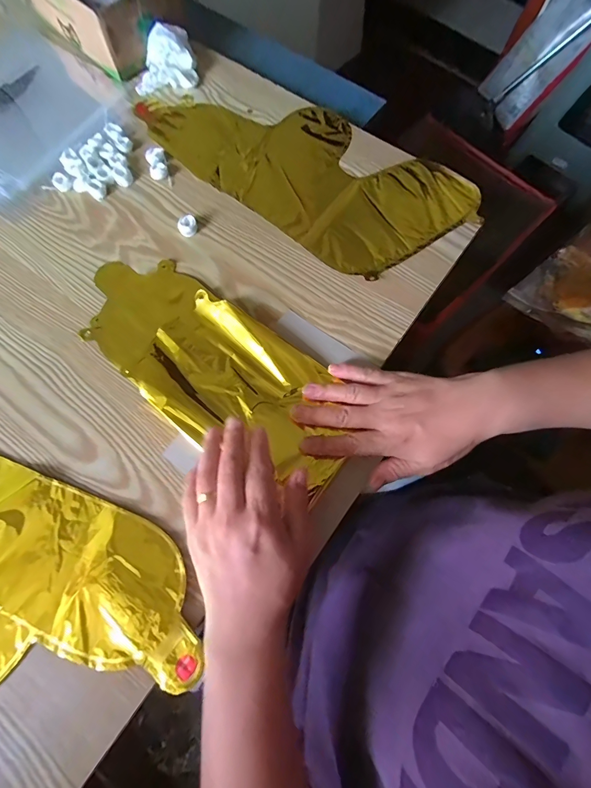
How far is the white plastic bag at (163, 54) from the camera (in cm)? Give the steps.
Endpoints: (156, 22), (156, 92)
Physical span ≈ 9.2 cm
Span in pixels = 92 - 22 = 70 px
Focal length ≈ 350 px
Distance = focal length × physical span / span in pixels = 350 × 9.2 / 70 = 46.0 cm
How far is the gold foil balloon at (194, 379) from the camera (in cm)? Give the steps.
Endpoints: (104, 295), (339, 460)
Physical span ≈ 28.2 cm
Span in pixels = √((339 - 104)² + (460 - 295)²) = 287 px
Distance = focal length × physical span / span in pixels = 350 × 28.2 / 287 = 34.4 cm
